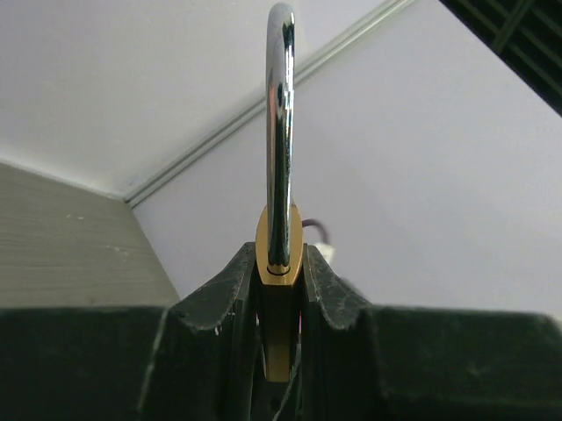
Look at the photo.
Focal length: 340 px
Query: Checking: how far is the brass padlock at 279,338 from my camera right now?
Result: It's roughly 11.6 cm from the lens.
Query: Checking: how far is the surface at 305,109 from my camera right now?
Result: It's roughly 84.8 cm from the lens.
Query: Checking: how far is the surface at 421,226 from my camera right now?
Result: It's roughly 75.1 cm from the lens.
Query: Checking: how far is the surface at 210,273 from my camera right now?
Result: It's roughly 82.4 cm from the lens.
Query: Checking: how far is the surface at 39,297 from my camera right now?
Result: It's roughly 44.2 cm from the lens.
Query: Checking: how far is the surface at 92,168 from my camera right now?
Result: It's roughly 72.1 cm from the lens.
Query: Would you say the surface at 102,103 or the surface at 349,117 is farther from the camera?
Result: The surface at 349,117, I'd say.
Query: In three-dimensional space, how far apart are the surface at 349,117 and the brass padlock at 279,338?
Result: About 77.3 cm apart.
